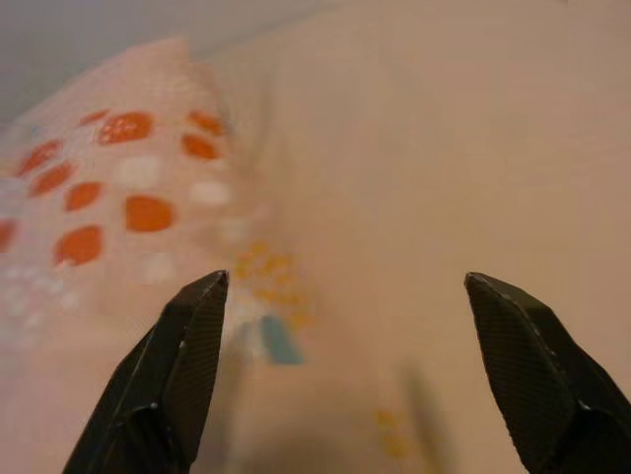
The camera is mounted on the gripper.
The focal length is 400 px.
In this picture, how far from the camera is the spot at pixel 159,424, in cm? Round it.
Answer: The camera is 7 cm from the spot at pixel 159,424.
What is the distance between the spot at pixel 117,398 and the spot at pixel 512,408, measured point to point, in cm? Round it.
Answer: About 8 cm apart.
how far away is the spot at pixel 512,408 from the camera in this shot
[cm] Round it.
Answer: It's 9 cm away.
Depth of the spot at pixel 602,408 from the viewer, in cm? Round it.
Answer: Its depth is about 7 cm.
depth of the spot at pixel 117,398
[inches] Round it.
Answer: 3 in, roughly.
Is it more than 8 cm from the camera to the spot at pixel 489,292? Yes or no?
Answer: Yes.
